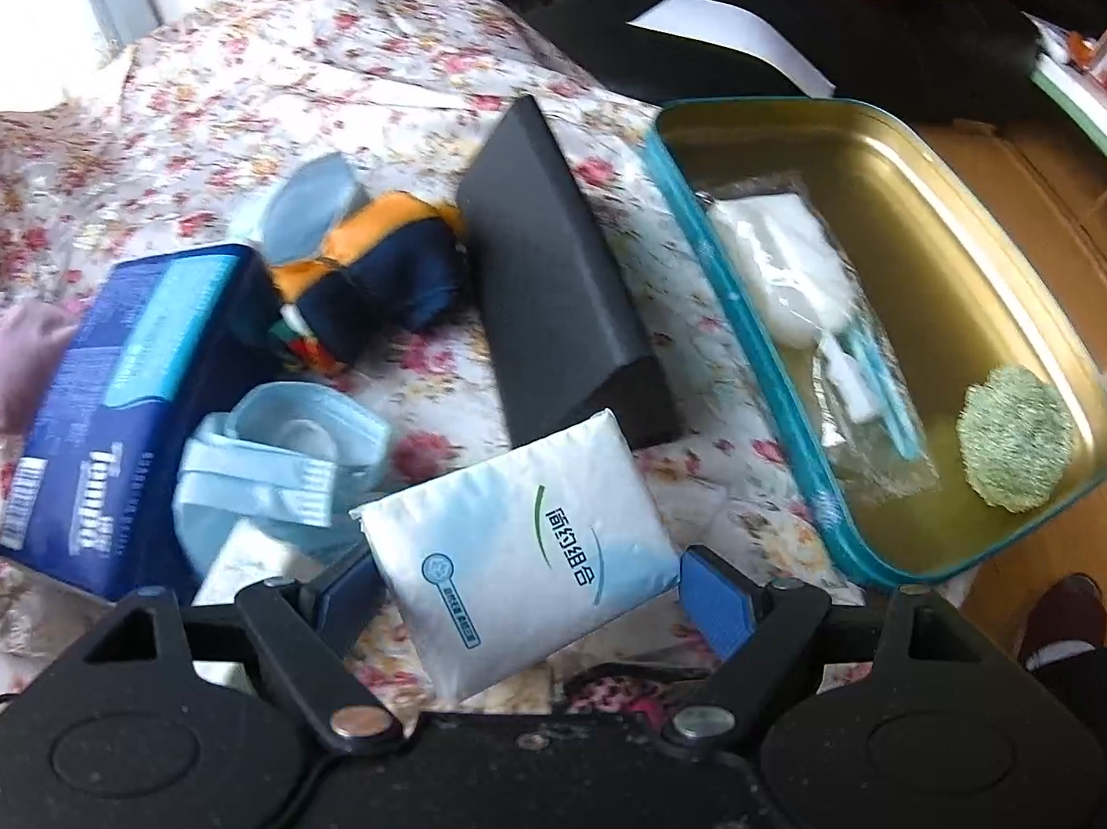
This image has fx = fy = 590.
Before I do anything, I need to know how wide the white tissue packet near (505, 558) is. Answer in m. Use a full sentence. A gripper closing on the white tissue packet near (505, 558) needs an opening of about 0.047 meters.
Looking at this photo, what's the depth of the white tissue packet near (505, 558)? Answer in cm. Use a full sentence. Measured from the camera, the white tissue packet near (505, 558) is 12.9 centimeters away.
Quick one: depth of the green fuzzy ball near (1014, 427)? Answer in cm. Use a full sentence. In camera coordinates, the green fuzzy ball near (1014, 427) has a depth of 17.6 centimeters.
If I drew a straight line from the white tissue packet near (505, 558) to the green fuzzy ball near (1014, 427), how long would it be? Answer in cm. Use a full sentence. The Euclidean distance from the white tissue packet near (505, 558) to the green fuzzy ball near (1014, 427) measures 20.8 centimeters.
